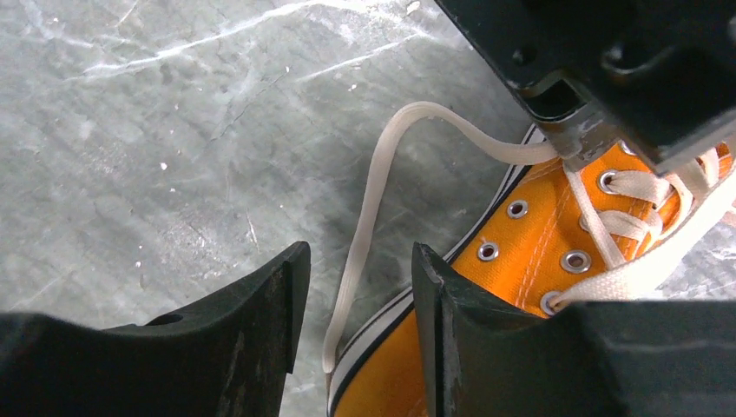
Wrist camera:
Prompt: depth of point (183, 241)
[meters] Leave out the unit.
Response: 0.166

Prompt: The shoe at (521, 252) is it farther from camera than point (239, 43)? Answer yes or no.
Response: No

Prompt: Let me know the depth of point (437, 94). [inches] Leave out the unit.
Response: 6.8

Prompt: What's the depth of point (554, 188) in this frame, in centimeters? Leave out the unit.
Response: 13.7

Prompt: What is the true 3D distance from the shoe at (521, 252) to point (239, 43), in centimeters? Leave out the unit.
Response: 14.3

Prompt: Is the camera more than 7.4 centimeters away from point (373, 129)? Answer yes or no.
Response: Yes

